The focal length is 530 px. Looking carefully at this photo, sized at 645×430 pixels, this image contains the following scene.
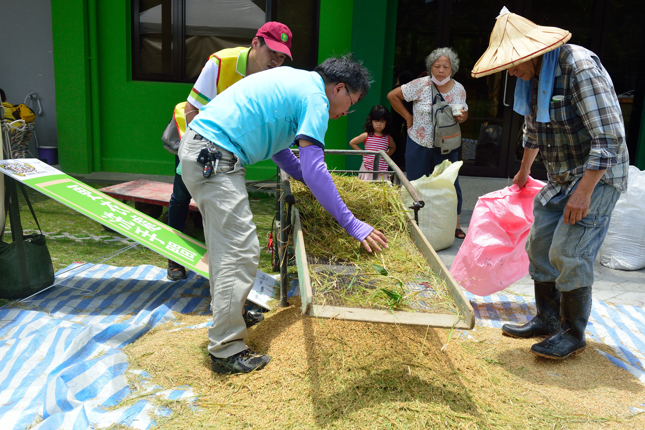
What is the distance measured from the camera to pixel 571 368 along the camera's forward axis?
281 centimetres

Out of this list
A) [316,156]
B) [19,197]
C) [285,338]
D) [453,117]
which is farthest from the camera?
[19,197]

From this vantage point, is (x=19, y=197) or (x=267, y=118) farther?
(x=19, y=197)

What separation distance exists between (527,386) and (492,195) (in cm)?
133

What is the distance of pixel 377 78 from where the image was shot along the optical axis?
21.9ft

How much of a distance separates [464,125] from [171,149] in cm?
491

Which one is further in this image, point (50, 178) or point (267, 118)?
point (50, 178)

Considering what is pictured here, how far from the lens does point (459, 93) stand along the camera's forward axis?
5.03 m

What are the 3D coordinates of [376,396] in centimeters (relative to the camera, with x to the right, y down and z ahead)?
(23, 76, 220)

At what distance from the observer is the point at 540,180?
6338 mm

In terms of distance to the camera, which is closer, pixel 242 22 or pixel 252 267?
pixel 252 267

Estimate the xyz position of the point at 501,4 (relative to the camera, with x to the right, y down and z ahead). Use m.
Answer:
(2.37, -2.80, 6.99)

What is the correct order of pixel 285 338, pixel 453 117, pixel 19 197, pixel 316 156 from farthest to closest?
pixel 19 197
pixel 453 117
pixel 285 338
pixel 316 156

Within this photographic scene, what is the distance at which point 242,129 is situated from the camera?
98.4 inches

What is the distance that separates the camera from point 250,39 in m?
7.38

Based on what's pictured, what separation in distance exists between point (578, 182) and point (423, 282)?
101 centimetres

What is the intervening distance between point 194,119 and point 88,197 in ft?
4.25

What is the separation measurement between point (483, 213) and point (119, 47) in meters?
5.99

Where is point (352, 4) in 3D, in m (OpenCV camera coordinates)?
(0.38, -2.67, 6.68)

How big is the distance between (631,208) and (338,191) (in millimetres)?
2634

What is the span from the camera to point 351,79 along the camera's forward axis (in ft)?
8.47

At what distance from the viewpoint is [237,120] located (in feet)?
8.16

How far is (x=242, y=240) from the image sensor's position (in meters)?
2.53
